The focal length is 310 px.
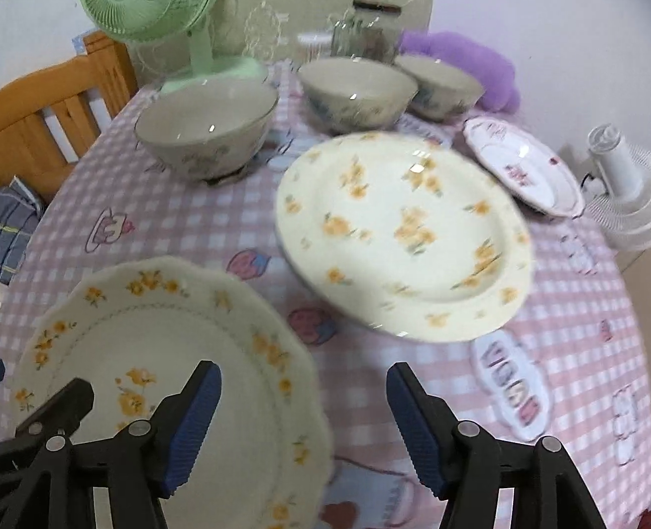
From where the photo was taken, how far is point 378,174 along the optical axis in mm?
267

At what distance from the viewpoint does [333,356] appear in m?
0.186

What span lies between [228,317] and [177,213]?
130 mm

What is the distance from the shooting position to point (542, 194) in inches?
11.89

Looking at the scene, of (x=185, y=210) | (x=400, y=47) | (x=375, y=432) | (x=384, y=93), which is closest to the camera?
(x=375, y=432)

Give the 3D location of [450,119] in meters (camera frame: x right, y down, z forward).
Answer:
(0.180, -0.209, 0.379)

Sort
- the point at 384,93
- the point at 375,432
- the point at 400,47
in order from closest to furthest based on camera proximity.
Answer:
1. the point at 375,432
2. the point at 384,93
3. the point at 400,47

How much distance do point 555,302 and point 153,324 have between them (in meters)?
0.326

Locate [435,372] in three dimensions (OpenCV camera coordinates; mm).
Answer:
(73, 69, 183)

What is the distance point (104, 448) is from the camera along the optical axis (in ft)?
0.187

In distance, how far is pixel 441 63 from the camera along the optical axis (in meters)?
0.354

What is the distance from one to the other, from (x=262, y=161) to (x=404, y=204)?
14.2cm

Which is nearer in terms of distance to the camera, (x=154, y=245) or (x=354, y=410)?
(x=354, y=410)

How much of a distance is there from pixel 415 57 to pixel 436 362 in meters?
0.398

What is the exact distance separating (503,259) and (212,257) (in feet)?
0.722

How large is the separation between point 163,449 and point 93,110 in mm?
752

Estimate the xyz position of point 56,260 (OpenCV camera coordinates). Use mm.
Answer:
(-253, -11, 208)

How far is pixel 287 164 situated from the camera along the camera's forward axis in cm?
28.7

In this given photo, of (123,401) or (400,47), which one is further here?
(400,47)

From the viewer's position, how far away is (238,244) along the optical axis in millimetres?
228

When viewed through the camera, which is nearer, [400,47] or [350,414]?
[350,414]

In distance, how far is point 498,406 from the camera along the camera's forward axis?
0.560ft

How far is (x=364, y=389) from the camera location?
0.175 m
